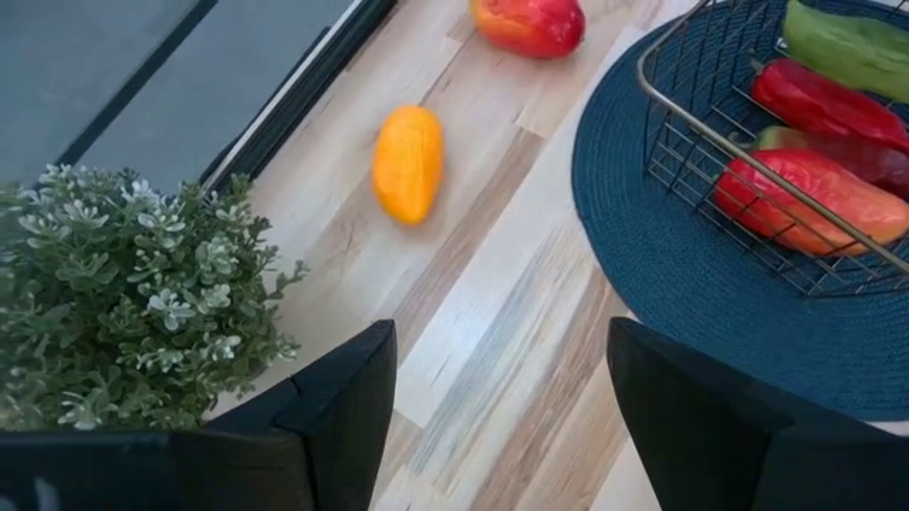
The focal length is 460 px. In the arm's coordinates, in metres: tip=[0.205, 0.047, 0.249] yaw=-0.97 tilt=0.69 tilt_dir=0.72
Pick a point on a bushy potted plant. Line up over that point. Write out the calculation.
Bushy potted plant: at (139, 310)
Spot straight below the gripper: (508, 397)
Gap right in the image: about -0.181 m
Gap up in the image: about 0.034 m
Image right, in the arm's axes = (cos(yaw), sin(yaw)) = (cos(-0.97), sin(-0.97)) = (0.565, -0.825)
Image up, in the arm's axes = (-sin(yaw), cos(yaw)) = (0.825, 0.565)
Move = gap right * image right + gap up * image up = -0.181 * (0.565, -0.825) + 0.034 * (0.825, 0.565) = (-0.074, 0.169) m
New position = tip + move = (0.205, 0.047) + (-0.074, 0.169) = (0.131, 0.216) m
Distance to move = sqrt((-0.074)^2 + 0.169^2) = 0.184 m
Lined up to begin with (within 0.02 m)? 0.184 >= 0.02, so no
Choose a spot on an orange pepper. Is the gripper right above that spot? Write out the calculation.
Orange pepper: at (408, 144)
Spot straight below the gripper: (508, 397)
Gap right in the image: about -0.074 m
Gap up in the image: about 0.201 m
Image right, in the arm's axes = (cos(yaw), sin(yaw)) = (cos(-0.97), sin(-0.97)) = (0.565, -0.825)
Image up, in the arm's axes = (-sin(yaw), cos(yaw)) = (0.825, 0.565)
Move = gap right * image right + gap up * image up = -0.074 * (0.565, -0.825) + 0.201 * (0.825, 0.565) = (0.124, 0.175) m
New position = tip + move = (0.205, 0.047) + (0.124, 0.175) = (0.329, 0.222) m
Distance to move = sqrt(0.124^2 + 0.175^2) = 0.214 m
Lined up (within 0.02 m)? 0.214 >= 0.02, so no
